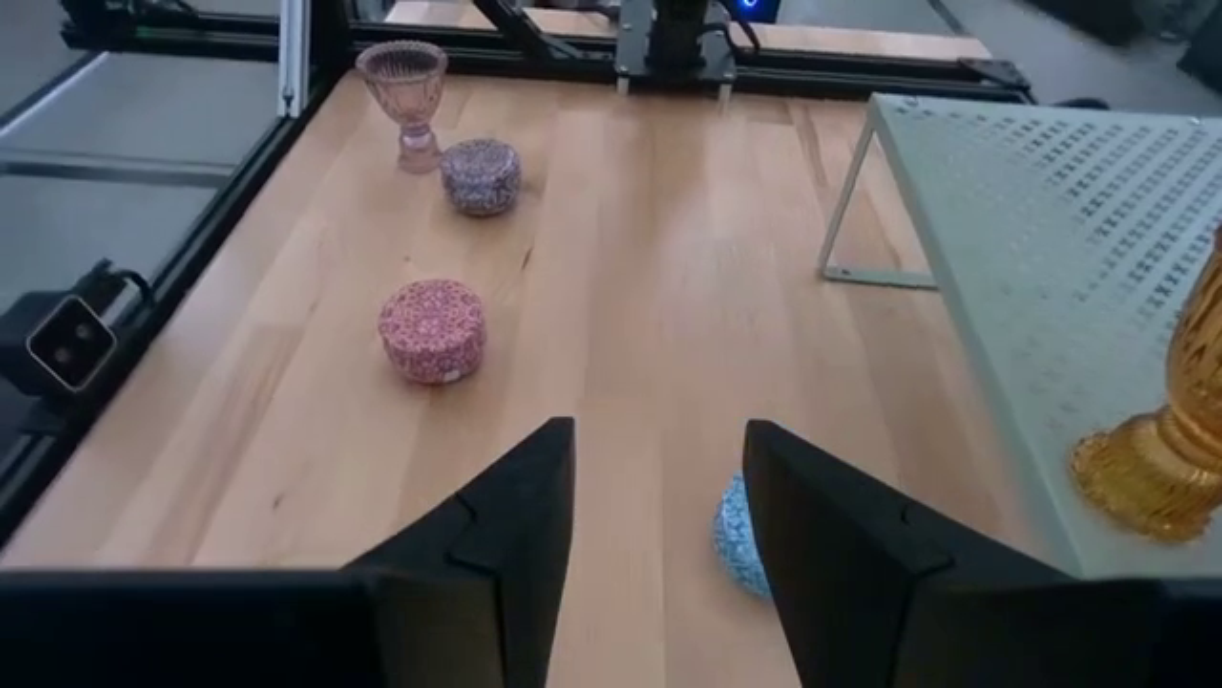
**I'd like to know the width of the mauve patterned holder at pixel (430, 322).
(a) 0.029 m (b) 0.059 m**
b

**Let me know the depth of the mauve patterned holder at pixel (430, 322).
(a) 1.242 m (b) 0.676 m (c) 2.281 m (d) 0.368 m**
d

